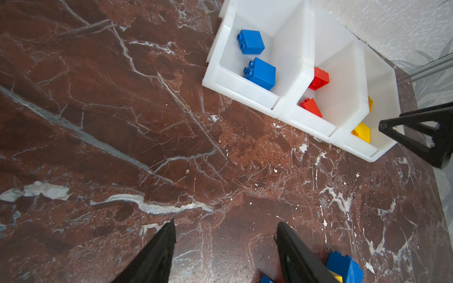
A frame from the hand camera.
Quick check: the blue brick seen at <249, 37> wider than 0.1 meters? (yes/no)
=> No
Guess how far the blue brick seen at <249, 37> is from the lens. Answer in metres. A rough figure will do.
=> 0.26 meters
